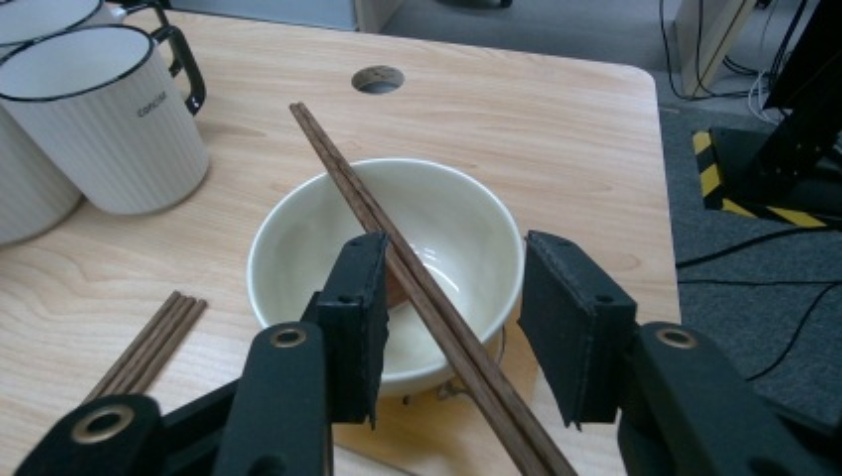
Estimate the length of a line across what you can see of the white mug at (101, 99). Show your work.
Actual size ~ 11.9 cm
Edges: (98, 27), (108, 211)
Size in the image = sqrt((108 - 98)**2 + (211 - 27)**2) = 184 px
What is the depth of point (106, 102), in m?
0.236
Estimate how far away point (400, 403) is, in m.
0.212
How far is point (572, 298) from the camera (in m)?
0.077
